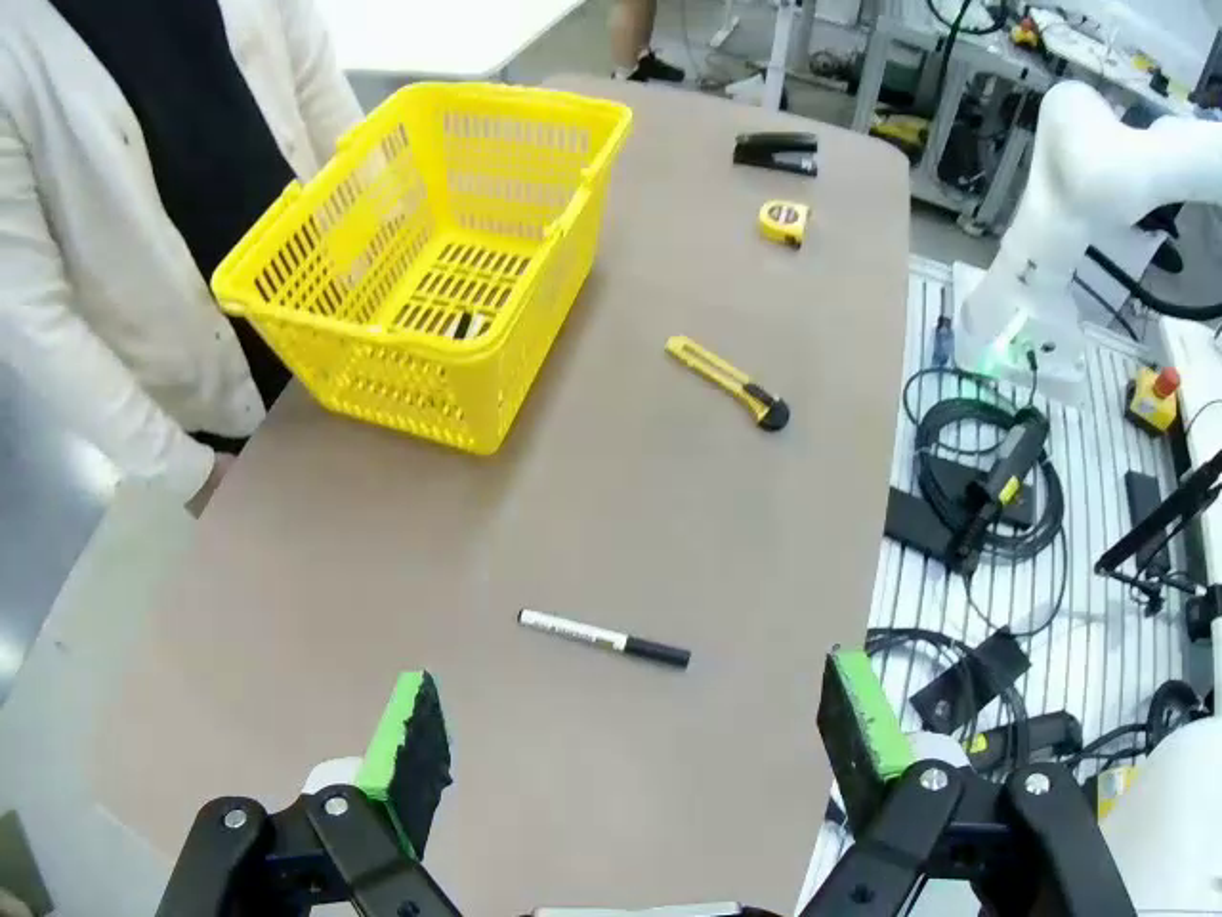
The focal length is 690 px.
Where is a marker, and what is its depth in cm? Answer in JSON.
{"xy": [602, 640], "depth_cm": 52.6}
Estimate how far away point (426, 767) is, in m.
0.119
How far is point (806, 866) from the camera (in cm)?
43.4
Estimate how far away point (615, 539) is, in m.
0.576
